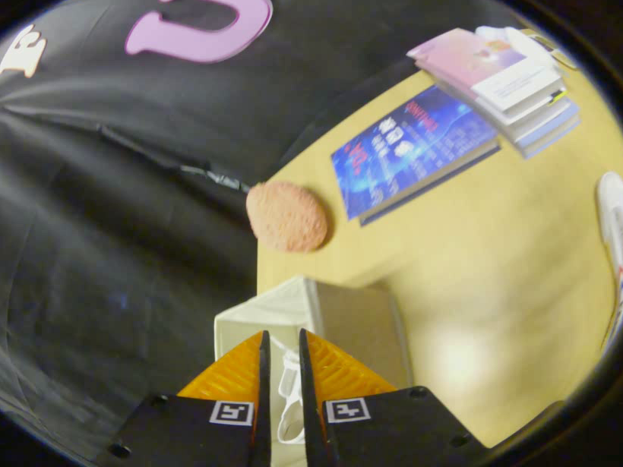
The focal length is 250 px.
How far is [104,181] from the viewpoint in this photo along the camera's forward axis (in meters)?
0.49

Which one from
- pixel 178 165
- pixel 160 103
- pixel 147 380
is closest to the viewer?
pixel 147 380

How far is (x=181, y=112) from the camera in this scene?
52.2 cm

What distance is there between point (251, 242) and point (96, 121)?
2.214 ft

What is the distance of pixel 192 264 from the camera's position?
0.60 meters

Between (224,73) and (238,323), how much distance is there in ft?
1.99

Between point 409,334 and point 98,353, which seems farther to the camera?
point 98,353

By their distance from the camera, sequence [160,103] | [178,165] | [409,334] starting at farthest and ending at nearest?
1. [178,165]
2. [160,103]
3. [409,334]

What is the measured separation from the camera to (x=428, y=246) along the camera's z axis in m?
0.31

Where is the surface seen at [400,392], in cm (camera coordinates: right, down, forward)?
(3.4, 6.6, 6.9)

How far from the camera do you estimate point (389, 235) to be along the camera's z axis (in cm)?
36.2

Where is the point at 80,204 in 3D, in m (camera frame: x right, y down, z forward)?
(-0.582, -0.092, 0.425)

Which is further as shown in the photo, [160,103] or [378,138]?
[160,103]

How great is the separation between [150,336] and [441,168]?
2.280ft

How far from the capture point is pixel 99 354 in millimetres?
344

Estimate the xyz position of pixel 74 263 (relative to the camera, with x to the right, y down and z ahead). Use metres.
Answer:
(-0.549, 0.078, 0.381)

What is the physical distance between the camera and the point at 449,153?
0.28 metres

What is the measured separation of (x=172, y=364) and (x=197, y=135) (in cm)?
71.1

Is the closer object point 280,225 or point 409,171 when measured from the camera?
point 409,171

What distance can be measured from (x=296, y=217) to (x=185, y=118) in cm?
47.1

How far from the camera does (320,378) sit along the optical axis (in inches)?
3.57

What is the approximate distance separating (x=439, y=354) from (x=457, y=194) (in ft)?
0.79

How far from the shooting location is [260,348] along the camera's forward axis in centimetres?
11.4
